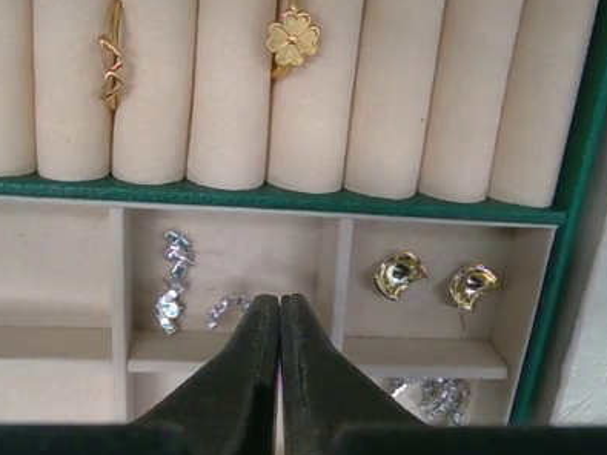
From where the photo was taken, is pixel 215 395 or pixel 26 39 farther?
pixel 26 39

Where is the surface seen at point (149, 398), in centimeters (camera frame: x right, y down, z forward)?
(-4.0, 4.4, 17.0)

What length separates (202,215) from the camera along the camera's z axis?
153mm

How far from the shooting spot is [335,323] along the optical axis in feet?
0.509

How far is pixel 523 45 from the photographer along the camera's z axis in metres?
0.137

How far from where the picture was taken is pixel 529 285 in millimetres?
157

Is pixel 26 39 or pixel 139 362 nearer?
pixel 26 39

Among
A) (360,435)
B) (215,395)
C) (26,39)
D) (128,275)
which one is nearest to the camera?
(360,435)

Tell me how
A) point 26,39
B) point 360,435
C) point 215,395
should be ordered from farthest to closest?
point 26,39
point 215,395
point 360,435

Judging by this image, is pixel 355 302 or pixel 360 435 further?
pixel 355 302

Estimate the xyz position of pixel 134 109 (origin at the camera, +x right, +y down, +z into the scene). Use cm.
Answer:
(-3.4, -2.3, 13.3)

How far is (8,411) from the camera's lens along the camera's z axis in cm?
17.0

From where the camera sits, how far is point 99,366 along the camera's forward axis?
154mm

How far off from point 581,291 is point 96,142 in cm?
11.1

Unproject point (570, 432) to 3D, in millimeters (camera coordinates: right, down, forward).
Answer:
(14, 11, 34)

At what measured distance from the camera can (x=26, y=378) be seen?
0.166 m

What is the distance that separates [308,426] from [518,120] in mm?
90

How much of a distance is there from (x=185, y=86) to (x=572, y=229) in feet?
0.291

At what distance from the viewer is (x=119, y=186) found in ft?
0.448

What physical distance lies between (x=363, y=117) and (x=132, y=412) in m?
0.096

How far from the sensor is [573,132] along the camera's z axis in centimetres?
14.4

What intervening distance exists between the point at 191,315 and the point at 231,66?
0.065m

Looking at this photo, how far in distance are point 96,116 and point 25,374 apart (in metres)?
0.073
